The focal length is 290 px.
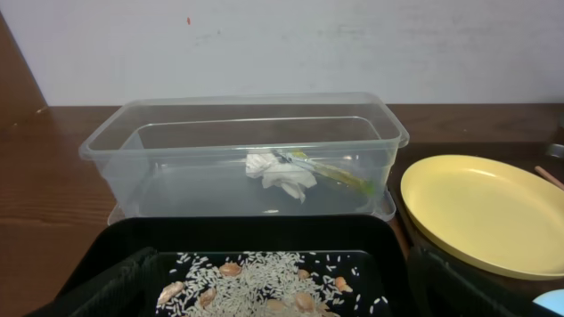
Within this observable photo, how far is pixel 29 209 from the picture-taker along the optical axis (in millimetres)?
350

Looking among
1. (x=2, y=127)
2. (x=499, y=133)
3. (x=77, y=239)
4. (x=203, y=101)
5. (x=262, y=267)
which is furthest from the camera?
(x=2, y=127)

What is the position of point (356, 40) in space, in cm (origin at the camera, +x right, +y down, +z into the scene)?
(13.7, -21.6, 52.7)

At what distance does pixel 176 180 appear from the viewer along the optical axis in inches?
11.19

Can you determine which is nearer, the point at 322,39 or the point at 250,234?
the point at 250,234

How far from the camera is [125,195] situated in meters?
0.297

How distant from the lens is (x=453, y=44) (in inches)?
20.62

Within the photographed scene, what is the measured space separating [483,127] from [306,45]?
345 millimetres

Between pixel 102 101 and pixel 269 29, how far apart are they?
1.269ft

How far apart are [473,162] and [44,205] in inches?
21.74

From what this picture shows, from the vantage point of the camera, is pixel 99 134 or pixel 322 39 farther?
pixel 322 39

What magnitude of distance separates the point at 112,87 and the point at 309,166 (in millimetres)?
514

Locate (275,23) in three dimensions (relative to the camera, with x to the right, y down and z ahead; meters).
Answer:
(-0.011, -0.241, 0.516)

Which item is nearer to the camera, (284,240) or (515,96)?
(284,240)

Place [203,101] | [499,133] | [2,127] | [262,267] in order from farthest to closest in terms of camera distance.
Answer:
[2,127] → [499,133] → [203,101] → [262,267]

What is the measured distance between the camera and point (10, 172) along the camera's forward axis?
420 millimetres

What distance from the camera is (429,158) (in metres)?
0.380

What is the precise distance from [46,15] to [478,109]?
833 mm

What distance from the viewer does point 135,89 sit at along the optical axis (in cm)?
59.5

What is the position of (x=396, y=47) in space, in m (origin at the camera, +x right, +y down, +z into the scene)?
(0.212, -0.205, 0.531)

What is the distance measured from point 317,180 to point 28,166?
43.8cm

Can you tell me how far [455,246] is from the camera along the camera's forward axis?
273mm

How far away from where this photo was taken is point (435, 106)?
1.896ft
